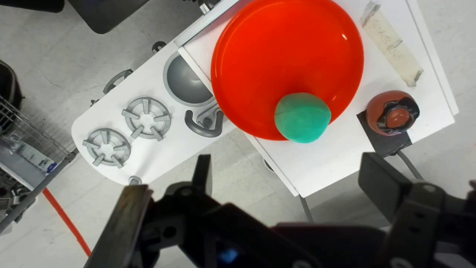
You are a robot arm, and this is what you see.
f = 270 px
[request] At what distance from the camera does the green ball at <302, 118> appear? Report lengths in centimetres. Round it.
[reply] 32
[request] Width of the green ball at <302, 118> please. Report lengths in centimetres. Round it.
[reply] 7
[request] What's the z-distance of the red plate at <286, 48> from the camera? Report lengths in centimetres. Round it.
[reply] 33
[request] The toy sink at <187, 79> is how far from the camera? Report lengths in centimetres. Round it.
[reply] 78
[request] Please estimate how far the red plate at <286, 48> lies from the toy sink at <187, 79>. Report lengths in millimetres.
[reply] 490
